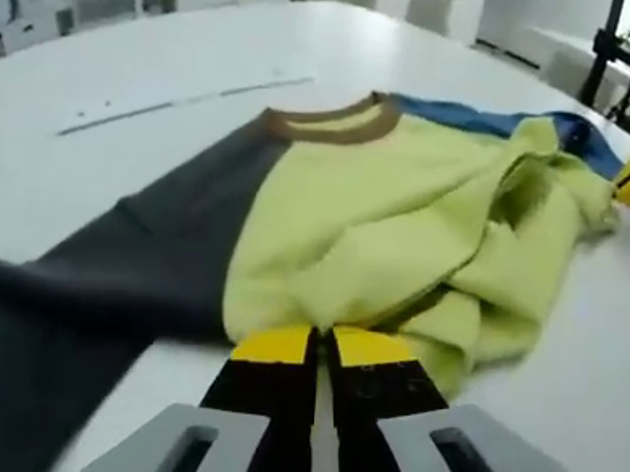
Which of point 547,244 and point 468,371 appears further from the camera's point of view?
point 547,244

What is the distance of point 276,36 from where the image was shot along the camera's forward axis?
49.6cm

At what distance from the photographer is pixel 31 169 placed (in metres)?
0.211

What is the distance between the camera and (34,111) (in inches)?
11.02

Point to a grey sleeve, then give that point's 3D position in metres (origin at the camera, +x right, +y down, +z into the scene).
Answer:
(50, 319), at (-0.129, 0.047, 0.128)

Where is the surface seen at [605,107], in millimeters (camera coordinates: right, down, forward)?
(1599, -627, 1272)

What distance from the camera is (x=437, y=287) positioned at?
5.70 inches

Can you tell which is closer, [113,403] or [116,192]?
[113,403]

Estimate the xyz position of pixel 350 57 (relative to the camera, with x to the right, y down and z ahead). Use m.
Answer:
(0.050, -0.250, 0.433)

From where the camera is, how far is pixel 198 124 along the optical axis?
10.72 inches

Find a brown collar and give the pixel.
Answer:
(329,121)

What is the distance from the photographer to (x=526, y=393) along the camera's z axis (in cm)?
12.6

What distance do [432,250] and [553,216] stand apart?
0.111 meters

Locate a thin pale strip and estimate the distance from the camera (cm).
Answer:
(187, 100), 30.5 cm

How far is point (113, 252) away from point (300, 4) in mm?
892

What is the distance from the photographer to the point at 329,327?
121 mm

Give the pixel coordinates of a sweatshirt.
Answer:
(389, 223)

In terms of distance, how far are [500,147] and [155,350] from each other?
29.7 cm

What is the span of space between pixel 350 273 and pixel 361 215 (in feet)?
0.235

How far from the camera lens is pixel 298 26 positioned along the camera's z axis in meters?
0.555

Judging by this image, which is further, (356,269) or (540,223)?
(540,223)
